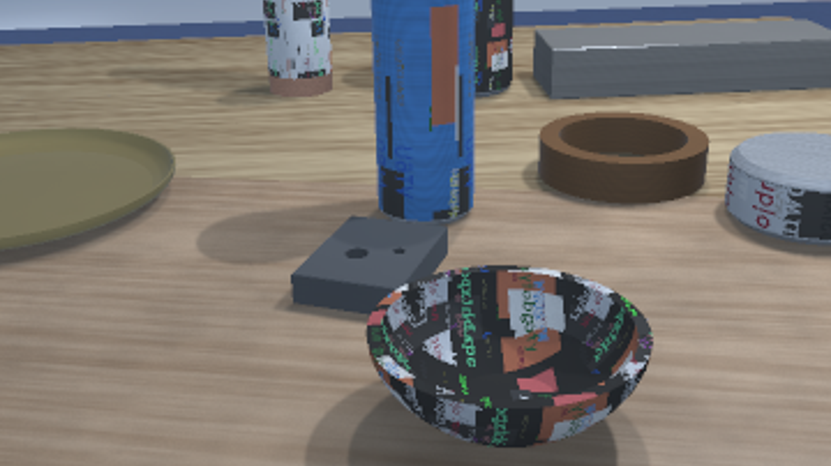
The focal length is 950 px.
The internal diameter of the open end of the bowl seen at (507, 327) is 9.0 centimetres.
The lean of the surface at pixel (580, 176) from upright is 0°.
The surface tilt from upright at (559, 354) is 48°.
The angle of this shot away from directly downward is 66°.
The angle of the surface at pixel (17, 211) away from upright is 90°.
